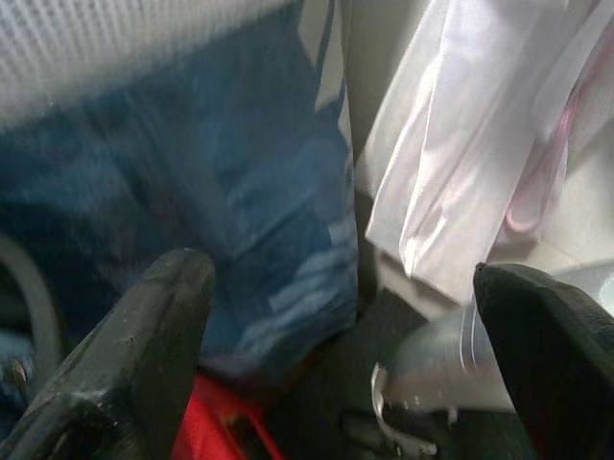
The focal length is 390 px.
Judging from the image, how far is the spot at column 32, row 32 from the pale plastic bag at pixel column 469, row 162? Use a full sentence.

Between the spot at column 32, row 32 and the pale plastic bag at pixel column 469, row 162, the distance is 42.0 cm.

How far from the camera would you say the spot at column 222, row 369 is? Use a full sentence.

Seen from the camera, the spot at column 222, row 369 lies at a depth of 53.8 cm.

What's the depth to the spot at column 32, row 32? Use a full sentence.

From the viewpoint of this photo, the spot at column 32, row 32 is 19.5 cm away.

